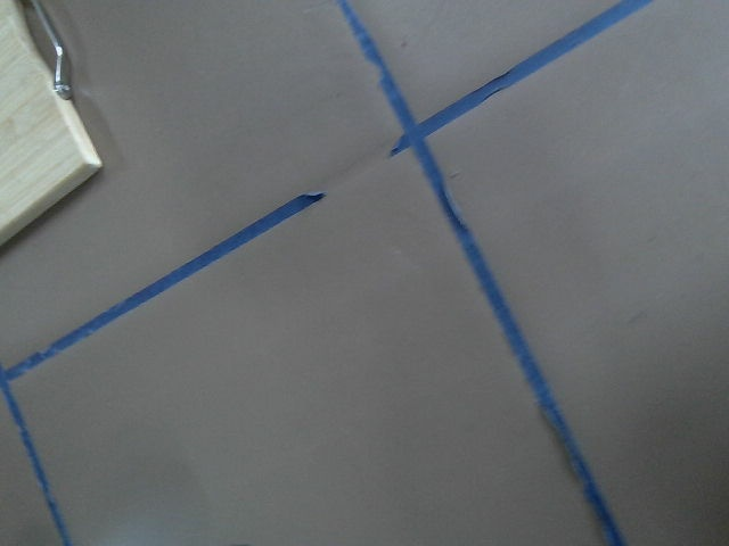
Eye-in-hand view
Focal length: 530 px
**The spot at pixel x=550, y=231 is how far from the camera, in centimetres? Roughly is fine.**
34 cm.

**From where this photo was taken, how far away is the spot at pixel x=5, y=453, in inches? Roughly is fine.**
18 in.

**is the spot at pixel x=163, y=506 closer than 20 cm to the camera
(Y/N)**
N.

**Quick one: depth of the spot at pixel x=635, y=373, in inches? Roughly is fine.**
13 in.

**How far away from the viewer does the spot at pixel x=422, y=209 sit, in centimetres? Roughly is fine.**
36 cm.

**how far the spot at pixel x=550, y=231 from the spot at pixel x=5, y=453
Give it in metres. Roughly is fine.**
0.48 m.

